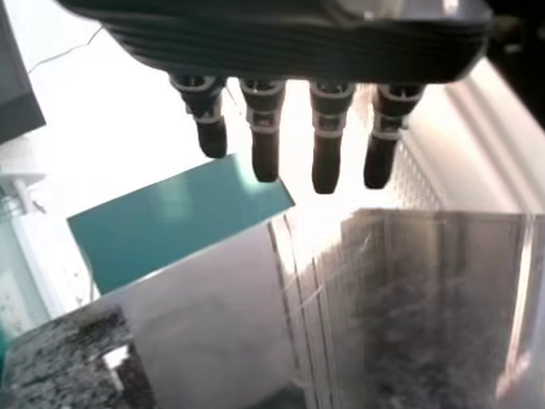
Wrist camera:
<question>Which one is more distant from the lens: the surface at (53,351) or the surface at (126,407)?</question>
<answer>The surface at (53,351) sits farther back.</answer>
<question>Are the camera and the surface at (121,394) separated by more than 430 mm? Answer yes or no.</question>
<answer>No</answer>
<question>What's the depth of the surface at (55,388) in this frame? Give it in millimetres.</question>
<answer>Depth: 224 mm.</answer>
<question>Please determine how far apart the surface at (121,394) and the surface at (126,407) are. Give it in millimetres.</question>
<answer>The distance is about 15 mm.</answer>
